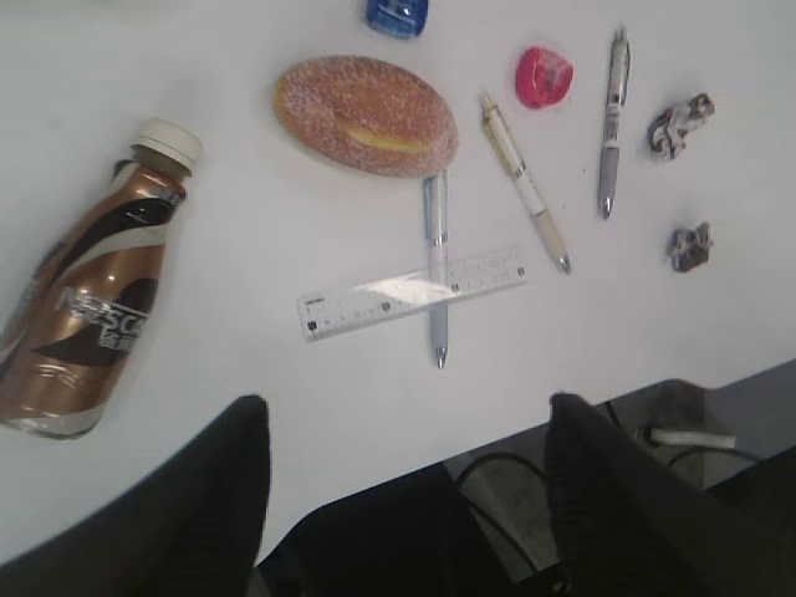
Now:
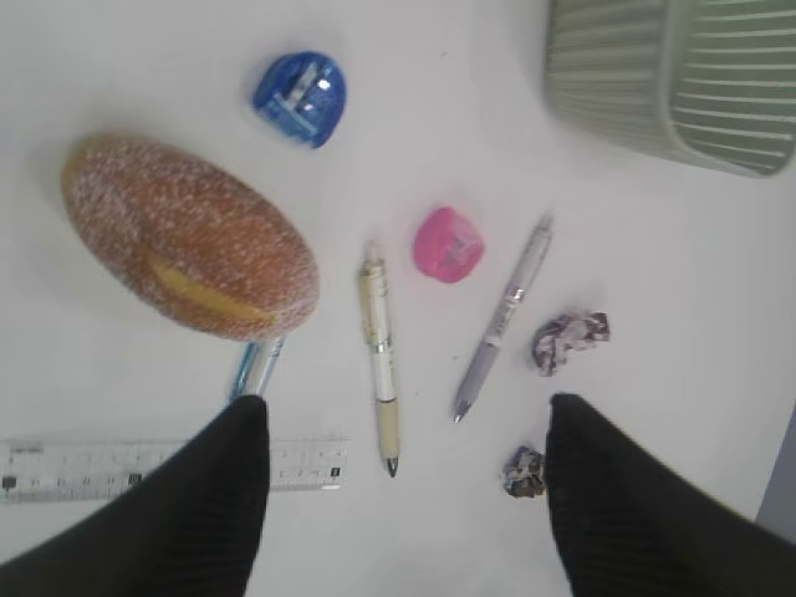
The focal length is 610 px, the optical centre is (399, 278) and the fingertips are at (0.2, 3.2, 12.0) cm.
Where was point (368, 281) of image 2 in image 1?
[491, 124]
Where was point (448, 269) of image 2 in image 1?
[549, 95]
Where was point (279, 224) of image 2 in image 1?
[413, 77]
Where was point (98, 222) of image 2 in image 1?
[308, 115]
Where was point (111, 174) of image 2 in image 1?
[305, 81]
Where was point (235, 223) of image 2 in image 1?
[386, 81]
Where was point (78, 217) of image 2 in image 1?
[296, 118]
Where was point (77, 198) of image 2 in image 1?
[290, 107]
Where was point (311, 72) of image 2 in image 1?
out of view
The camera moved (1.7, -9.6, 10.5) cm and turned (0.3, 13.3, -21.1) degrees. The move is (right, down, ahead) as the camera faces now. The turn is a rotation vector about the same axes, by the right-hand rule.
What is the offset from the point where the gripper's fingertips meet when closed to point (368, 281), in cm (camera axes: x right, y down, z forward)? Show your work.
Match in image 1: (491, 124)
Lens distortion: small
Without the rotation = (491, 124) rotated by (-0.3, -13.3, 21.1) degrees = (400, 147)
Parallax in y = 147 - 281 = -134 px
Pixels from centre = 147 - 278 = -131 px
Depth = (focal length × move down - pixels from centre × move ahead) / parallax = (610 × (-9.6) - (-131) × 10.5) / (-134) = (-5856 - (-1375.5)) / (-134) = -4480.5 / (-134) = 33.4 cm
Right of the camera = (x - centre x) × depth / focal length = (368 - 399) × 33.4 / 610 = -1.7 cm
Down from the camera = (y - centre y) × depth / focal length = (281 - 278) × 33.4 / 610 = 0.2 cm
Offset = (right, down, depth) - fingertips = (-1.7, 0.2, 33.4) - (0.2, 3.2, 12.0) = (-1.9, -3.0, 21.4) cm
If I closed now, would that point be between the fingertips? no
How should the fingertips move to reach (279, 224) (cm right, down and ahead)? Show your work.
Match in image 1: (413, 77)
Lens distortion: small
Without the rotation = (413, 77) rotated by (-0.3, -13.3, 21.1) degrees = (345, 72)
Parallax in y = 72 - 224 = -152 px
Pixels from centre = 72 - 278 = -206 px
Depth = (focal length × move down - pixels from centre × move ahead) / parallax = (610 × (-9.6) - (-206) × 10.5) / (-152) = (-5856 - (-2163)) / (-152) = -3693 / (-152) = 24.3 cm
Right of the camera = (x - centre x) × depth / focal length = (279 - 399) × 24.3 / 610 = -4.8 cm
Down from the camera = (y - centre y) × depth / focal length = (224 - 278) × 24.3 / 610 = -2.2 cm
Offset = (right, down, depth) - fingertips = (-4.8, -2.2, 24.3) - (0.2, 3.2, 12.0) = (-5.0, -5.4, 12.3) cm
If I closed now, would that point be between the fingertips? no
